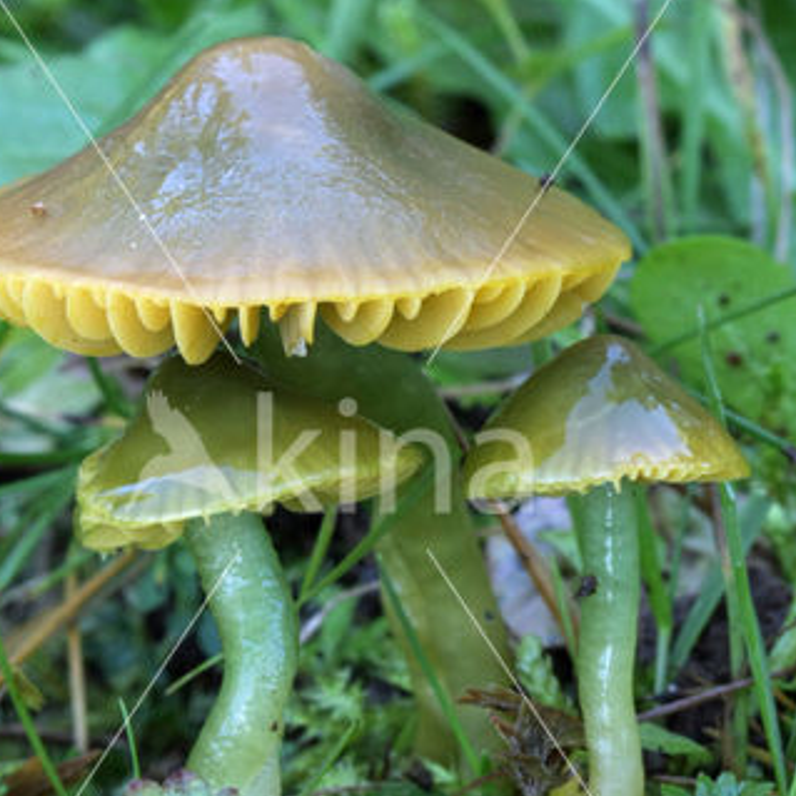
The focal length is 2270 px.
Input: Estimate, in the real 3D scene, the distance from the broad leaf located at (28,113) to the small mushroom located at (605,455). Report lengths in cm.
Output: 7.3
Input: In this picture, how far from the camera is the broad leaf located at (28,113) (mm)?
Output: 185
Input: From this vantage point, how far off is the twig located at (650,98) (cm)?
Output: 19.1
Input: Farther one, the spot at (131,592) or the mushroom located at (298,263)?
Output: spot at (131,592)
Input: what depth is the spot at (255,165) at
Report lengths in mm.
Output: 130
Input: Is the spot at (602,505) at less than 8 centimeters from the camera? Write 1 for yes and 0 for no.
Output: 0
